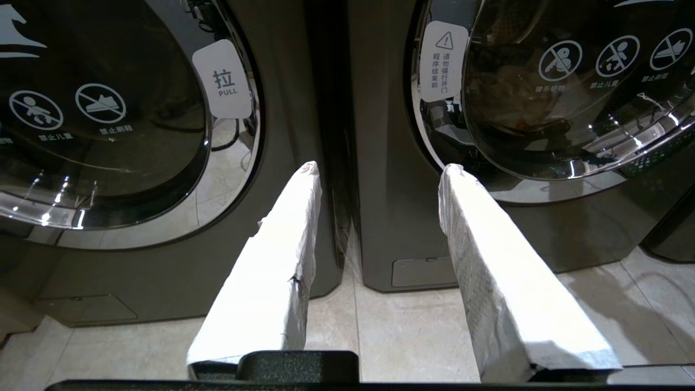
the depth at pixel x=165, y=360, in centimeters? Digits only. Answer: 77.5
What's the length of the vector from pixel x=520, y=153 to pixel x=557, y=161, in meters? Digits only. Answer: 0.074
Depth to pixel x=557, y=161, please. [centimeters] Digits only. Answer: 57.4
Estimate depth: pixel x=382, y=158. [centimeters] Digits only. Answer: 54.5
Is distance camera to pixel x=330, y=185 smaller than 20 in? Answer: no
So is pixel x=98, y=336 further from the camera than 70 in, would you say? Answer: no
